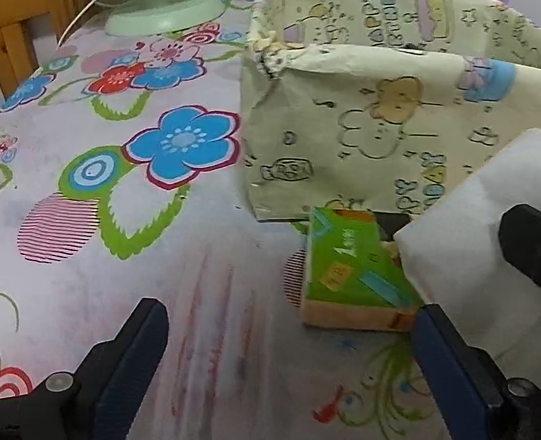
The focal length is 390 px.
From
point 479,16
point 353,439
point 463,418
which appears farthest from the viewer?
point 479,16

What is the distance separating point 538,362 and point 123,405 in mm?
122

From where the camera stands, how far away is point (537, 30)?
19.5 centimetres

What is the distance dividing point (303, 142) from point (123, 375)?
11.7 cm

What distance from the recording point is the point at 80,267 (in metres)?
0.189

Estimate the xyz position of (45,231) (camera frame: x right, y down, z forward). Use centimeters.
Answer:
(-13.5, 0.8, 20.6)

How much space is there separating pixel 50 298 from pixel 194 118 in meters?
0.171

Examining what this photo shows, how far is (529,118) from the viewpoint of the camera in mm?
148

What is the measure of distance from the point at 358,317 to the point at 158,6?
0.487 meters

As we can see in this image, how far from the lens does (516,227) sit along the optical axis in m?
0.099

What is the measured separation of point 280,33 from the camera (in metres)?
0.263

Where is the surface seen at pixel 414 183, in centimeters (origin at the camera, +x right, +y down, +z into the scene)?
(7.1, -1.8, 18.2)

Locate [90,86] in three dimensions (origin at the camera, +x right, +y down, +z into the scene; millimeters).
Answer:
(-178, -128, 338)

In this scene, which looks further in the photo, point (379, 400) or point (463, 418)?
point (379, 400)

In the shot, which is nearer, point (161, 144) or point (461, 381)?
point (461, 381)

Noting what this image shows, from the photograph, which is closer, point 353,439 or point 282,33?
point 353,439

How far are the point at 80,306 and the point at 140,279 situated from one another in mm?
34

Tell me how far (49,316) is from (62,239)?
5.1cm

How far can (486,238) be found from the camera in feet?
0.365

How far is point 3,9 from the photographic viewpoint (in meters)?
0.488

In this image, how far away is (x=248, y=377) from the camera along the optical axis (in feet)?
0.492

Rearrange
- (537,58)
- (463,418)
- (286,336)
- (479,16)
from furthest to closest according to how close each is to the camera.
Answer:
(479,16), (537,58), (286,336), (463,418)

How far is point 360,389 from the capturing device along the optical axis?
5.68 inches
